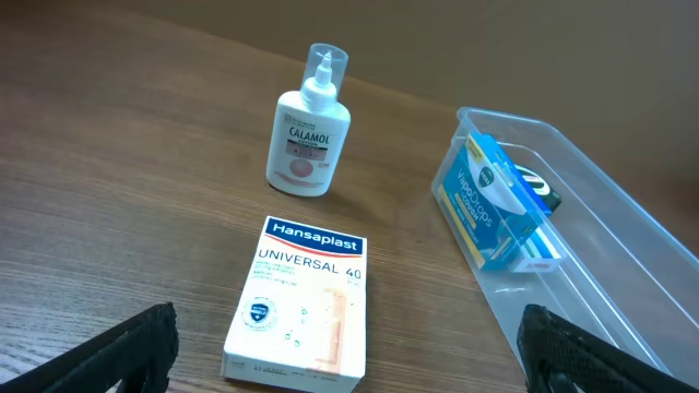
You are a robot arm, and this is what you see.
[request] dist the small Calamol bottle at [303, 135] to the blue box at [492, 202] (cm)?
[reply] 17.8 cm
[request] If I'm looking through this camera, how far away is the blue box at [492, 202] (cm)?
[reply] 31.9 cm
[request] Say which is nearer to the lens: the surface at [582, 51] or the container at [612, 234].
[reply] The container at [612, 234]
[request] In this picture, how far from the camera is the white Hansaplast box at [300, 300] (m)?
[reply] 0.224 m
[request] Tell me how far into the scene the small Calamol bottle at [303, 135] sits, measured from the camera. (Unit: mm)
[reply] 298 mm
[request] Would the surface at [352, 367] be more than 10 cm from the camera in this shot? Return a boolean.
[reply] True
